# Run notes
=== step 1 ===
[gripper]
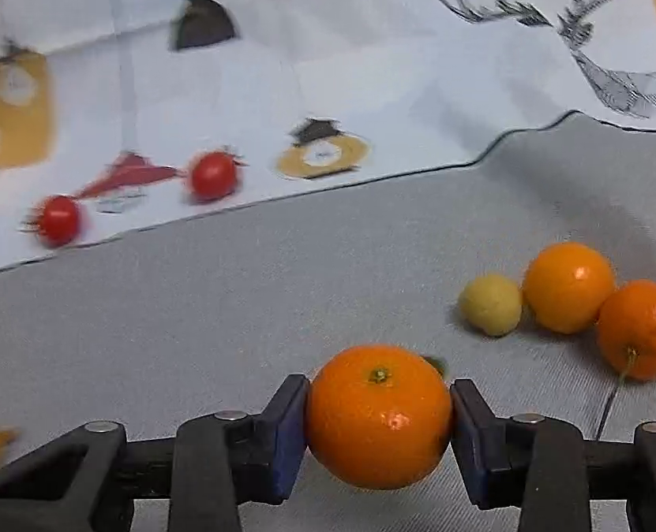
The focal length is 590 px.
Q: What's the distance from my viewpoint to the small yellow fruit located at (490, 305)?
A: Around 0.237 m.
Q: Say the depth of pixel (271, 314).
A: It's about 0.271 m away.
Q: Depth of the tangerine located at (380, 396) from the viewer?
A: Depth: 0.122 m.
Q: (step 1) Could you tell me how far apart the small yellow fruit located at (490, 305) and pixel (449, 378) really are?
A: Estimated: 0.036 m.
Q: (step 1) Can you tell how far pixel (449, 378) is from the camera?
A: Estimated at 0.227 m.
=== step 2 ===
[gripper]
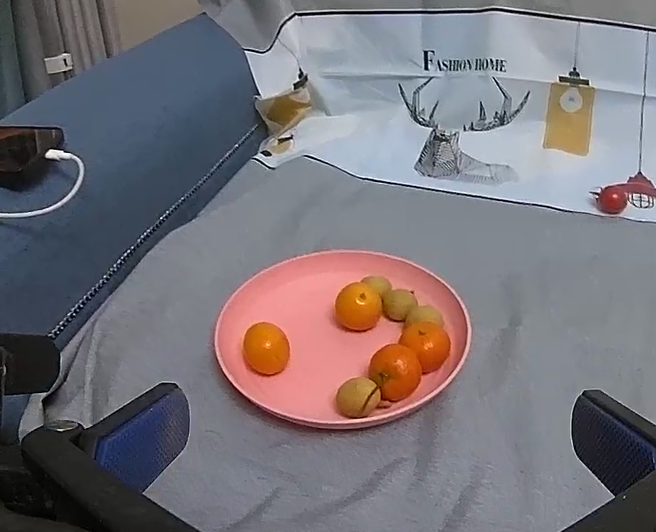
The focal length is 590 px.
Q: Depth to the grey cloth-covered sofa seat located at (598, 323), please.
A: It's about 0.468 m away.
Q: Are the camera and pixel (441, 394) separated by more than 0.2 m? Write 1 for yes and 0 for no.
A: 1
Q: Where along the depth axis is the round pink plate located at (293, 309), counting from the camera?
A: Looks like 0.508 m.
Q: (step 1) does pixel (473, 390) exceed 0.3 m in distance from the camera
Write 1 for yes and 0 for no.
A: 0
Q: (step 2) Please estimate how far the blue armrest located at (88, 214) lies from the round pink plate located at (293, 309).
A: About 0.198 m.
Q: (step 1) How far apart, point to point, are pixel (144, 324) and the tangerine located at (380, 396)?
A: It comes to 0.185 m.
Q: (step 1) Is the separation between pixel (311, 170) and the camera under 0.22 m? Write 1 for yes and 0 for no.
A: 0
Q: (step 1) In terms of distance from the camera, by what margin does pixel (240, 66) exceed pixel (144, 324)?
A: About 0.177 m further away.
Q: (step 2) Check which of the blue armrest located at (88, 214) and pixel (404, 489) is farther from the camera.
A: The blue armrest located at (88, 214) is deeper.
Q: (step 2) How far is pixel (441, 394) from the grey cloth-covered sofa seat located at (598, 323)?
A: It comes to 0.161 m.
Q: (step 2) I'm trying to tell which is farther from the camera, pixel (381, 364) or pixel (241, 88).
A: My answer is pixel (241, 88).
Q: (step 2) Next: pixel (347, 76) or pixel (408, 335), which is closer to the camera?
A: That's pixel (408, 335).
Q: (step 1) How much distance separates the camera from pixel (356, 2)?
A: Roughly 0.462 m from the viewpoint.
